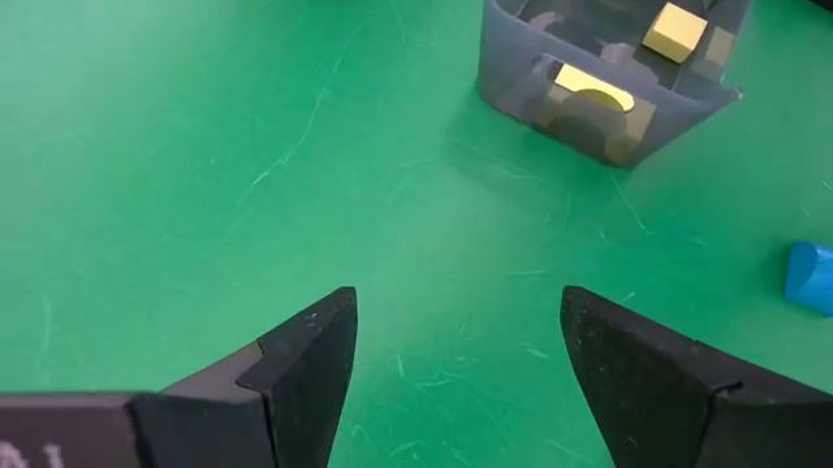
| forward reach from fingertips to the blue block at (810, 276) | 12.4 cm. |
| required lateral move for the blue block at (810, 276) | Right. |
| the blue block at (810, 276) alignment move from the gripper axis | Right 21.6 cm; down 4.8 cm. |
